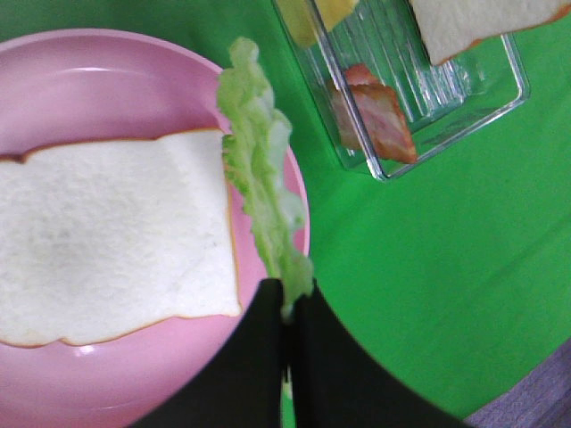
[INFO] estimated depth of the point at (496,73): 30.9 centimetres
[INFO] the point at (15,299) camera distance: 20.7 centimetres
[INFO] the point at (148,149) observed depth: 22.5 centimetres
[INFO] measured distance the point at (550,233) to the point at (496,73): 16.1 centimetres
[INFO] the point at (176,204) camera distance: 22.8 centimetres
